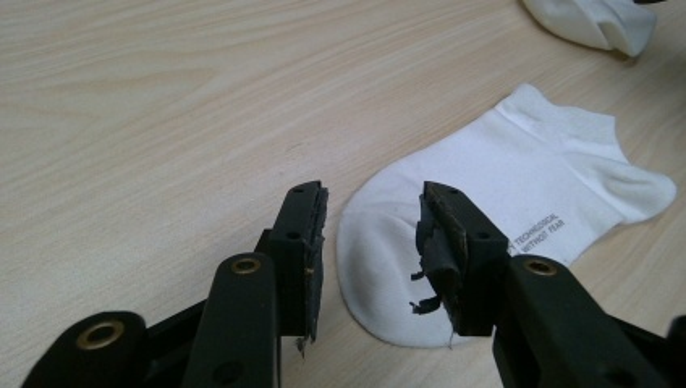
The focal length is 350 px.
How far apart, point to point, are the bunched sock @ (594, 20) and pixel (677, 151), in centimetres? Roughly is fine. approx. 10 cm
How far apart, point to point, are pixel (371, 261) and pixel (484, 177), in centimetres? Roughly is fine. approx. 7 cm
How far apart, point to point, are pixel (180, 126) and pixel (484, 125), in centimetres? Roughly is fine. approx. 15 cm
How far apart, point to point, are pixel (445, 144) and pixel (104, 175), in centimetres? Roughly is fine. approx. 15 cm
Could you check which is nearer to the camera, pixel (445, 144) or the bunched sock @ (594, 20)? pixel (445, 144)
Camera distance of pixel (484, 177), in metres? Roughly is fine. approx. 0.17 m
